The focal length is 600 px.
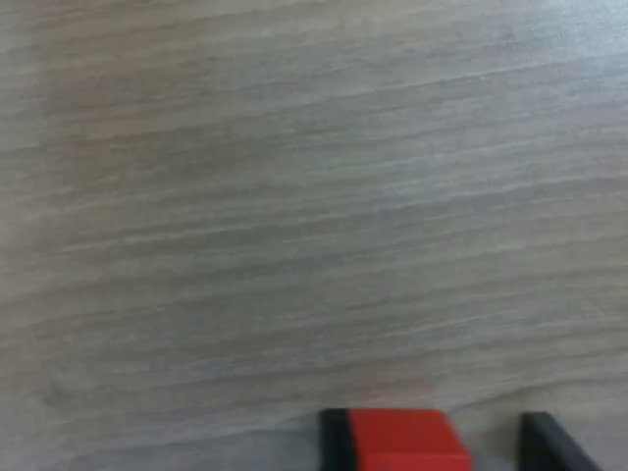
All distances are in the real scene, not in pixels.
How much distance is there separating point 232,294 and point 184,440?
0.042m

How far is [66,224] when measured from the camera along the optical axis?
0.155m

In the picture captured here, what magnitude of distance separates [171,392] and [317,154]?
74 millimetres

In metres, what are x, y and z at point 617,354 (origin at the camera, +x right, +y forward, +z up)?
(0.081, 0.162, -0.031)

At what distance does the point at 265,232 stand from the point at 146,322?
0.039 metres

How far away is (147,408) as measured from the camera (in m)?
0.162

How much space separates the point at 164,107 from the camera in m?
0.151

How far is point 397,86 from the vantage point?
15.2 centimetres

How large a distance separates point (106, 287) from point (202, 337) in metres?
0.028

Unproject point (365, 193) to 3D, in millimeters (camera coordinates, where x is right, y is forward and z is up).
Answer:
(14, 155, 11)

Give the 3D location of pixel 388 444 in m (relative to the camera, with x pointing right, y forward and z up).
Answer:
(0.018, 0.143, -0.049)

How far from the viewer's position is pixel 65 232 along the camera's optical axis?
15.5cm

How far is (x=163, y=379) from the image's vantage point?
16.1cm

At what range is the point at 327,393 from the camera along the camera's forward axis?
16.2cm

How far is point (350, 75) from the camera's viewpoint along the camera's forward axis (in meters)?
0.151

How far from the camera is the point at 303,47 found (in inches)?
5.91

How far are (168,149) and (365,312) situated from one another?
0.218 feet
